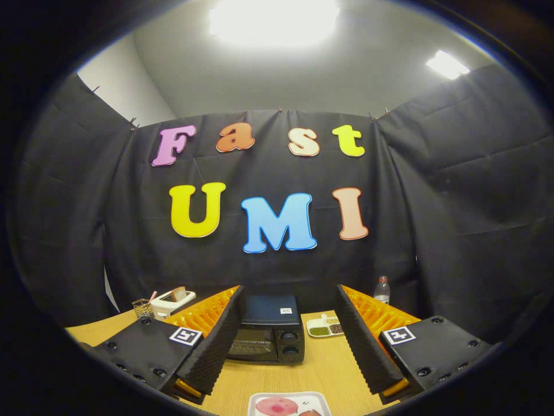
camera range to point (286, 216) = 0.87 meters
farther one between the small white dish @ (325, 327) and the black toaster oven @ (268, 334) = The small white dish
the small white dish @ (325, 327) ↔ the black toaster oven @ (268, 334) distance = 0.31 meters
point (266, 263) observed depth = 0.81 meters
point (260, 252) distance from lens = 0.82 meters
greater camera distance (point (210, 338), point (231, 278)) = Point (231, 278)
